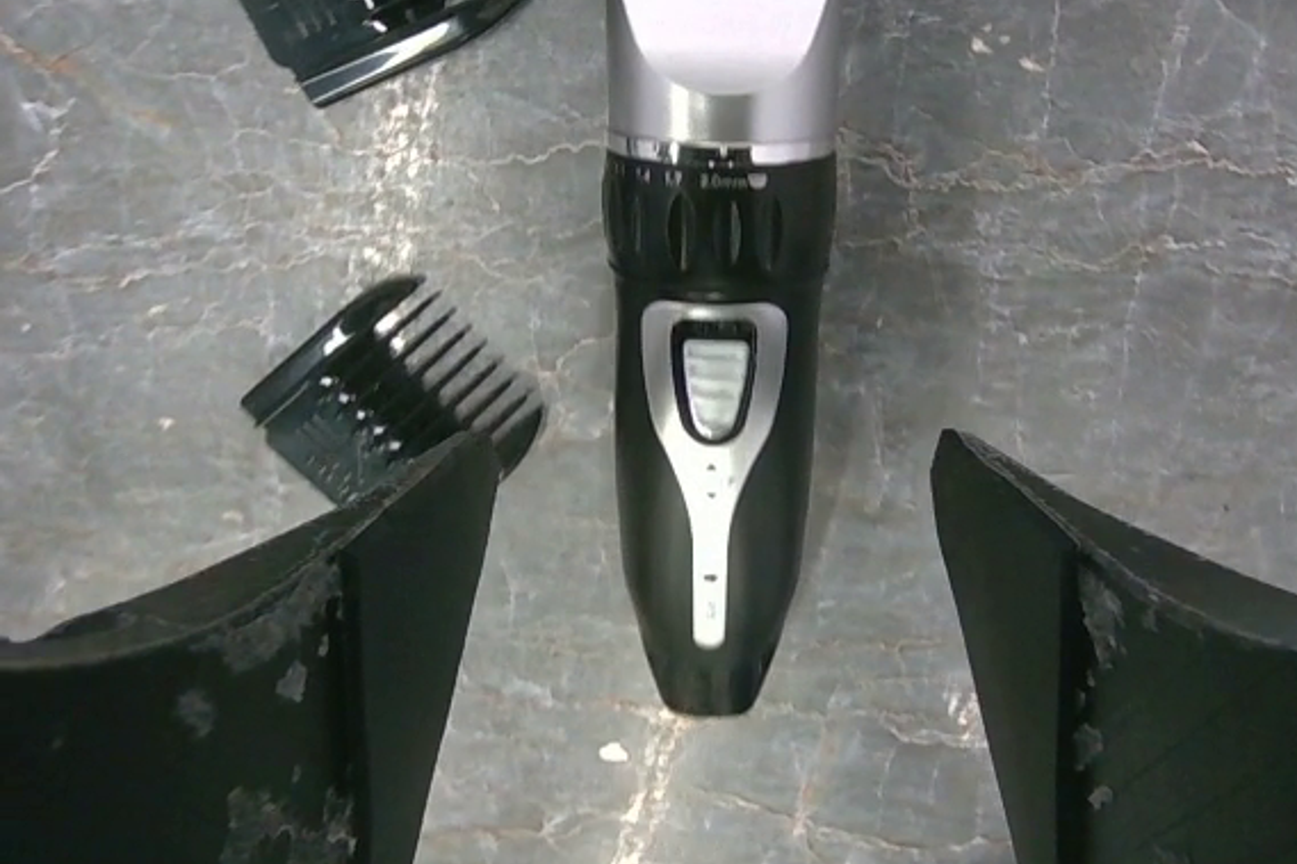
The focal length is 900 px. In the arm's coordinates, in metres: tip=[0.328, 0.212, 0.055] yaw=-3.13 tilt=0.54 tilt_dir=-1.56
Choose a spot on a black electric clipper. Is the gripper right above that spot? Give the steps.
Black electric clipper: at (716, 308)
Going straight down, the gripper lands at: (713, 441)
Offset right in the picture ≈ 0.000 m
Offset up in the picture ≈ 0.024 m
Picture right, in the arm's axes = (cos(yaw), sin(yaw)) = (cos(-3.13), sin(-3.13)) = (-1.000, -0.012)
Picture up, in the arm's axes = (-sin(yaw), cos(yaw)) = (0.012, -1.000)
Move = offset right × picture right + offset up × picture up = 0.000 × (-1.000, -0.012) + 0.024 × (0.012, -1.000) = (0.000, -0.024) m
New position = tip + move = (0.328, 0.212) + (0.000, -0.024) = (0.328, 0.188) m
Length of the move = √(0.000² + (-0.024)²) = 0.024 m
Lined up (within 0.02 m)? 0.024 ≥ 0.02, so no
